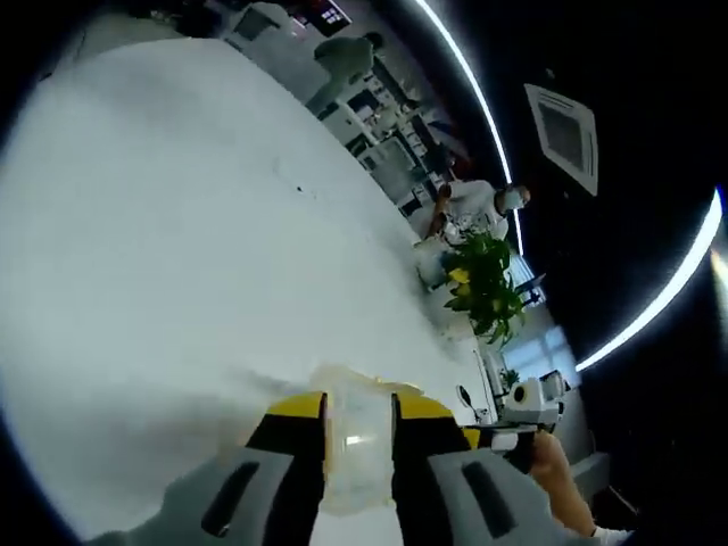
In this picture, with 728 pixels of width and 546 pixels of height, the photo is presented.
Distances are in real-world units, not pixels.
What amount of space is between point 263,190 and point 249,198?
40 mm

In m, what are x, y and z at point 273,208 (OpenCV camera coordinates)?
(-0.118, -0.099, 0.299)

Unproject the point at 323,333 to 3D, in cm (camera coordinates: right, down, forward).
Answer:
(-4.4, 6.1, 27.6)

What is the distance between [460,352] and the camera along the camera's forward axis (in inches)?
36.55

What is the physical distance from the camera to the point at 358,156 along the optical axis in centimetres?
267.2

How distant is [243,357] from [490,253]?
0.681m

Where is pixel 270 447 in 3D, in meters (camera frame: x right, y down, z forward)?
(-0.031, 0.057, 0.064)

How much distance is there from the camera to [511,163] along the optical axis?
3747mm

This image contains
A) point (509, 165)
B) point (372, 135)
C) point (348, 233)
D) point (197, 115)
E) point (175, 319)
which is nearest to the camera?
point (175, 319)

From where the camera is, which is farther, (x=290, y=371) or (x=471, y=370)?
(x=471, y=370)

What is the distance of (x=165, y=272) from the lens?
14.1 centimetres

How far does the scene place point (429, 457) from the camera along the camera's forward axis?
5.8 centimetres

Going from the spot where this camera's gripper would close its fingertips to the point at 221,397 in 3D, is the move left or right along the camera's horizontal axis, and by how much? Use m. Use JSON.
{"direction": "left", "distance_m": 0.100}

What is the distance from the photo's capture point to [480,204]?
1.408 m

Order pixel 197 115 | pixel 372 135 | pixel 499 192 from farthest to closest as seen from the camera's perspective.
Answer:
1. pixel 372 135
2. pixel 499 192
3. pixel 197 115

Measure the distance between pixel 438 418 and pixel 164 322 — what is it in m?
0.179

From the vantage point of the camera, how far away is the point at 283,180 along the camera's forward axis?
355 millimetres

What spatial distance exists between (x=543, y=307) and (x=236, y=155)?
20.751 ft

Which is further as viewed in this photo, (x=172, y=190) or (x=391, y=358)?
(x=391, y=358)

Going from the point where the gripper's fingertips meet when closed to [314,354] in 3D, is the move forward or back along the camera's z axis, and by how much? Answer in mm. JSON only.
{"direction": "forward", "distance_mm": 123}

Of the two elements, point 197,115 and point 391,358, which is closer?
point 197,115

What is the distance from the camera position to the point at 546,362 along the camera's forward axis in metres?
3.976

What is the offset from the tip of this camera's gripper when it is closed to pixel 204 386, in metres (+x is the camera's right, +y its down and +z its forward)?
(-0.109, 0.024, 0.009)

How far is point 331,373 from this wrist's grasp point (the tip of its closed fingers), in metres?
0.143

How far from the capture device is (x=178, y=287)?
14.7 cm

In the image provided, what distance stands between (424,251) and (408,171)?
7.832ft

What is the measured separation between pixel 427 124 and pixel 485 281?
589.7cm
